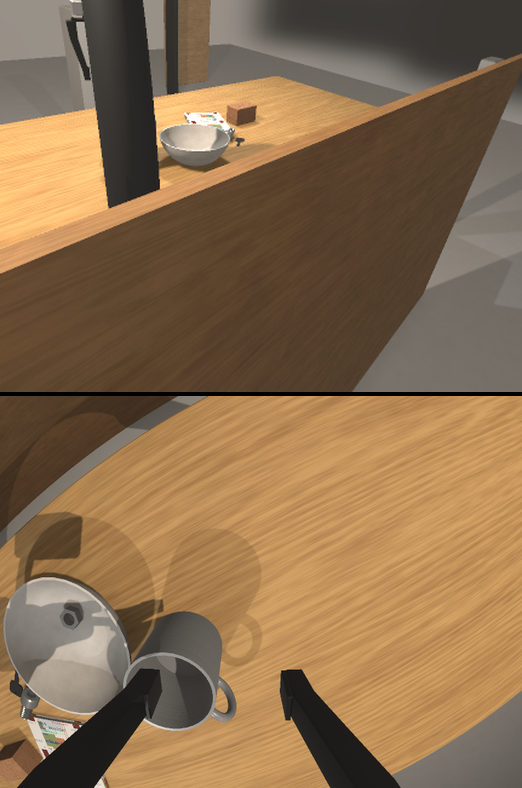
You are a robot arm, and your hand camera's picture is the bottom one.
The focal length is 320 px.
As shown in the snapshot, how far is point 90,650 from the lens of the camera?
37.9 centimetres

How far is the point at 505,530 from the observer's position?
0.37m

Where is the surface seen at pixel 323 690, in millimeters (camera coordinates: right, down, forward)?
(88, 134, 419)

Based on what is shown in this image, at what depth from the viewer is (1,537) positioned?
104.9 cm

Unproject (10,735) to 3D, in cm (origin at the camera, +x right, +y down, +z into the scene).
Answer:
(-46.7, 27.5, 42.5)

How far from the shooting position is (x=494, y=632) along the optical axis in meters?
0.42

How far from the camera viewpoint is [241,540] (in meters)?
0.36

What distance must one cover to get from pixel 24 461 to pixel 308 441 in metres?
0.87

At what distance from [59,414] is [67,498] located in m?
0.54

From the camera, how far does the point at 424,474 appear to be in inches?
13.61

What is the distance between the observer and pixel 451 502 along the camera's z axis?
357mm

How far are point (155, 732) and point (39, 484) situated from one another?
40.63 inches

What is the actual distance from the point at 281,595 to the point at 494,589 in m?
0.33

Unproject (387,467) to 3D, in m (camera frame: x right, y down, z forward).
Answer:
(0.152, -0.147, 0.342)

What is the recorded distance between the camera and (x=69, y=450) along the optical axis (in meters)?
0.86

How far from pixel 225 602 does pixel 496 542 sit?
0.40 meters

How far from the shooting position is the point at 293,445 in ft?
1.08
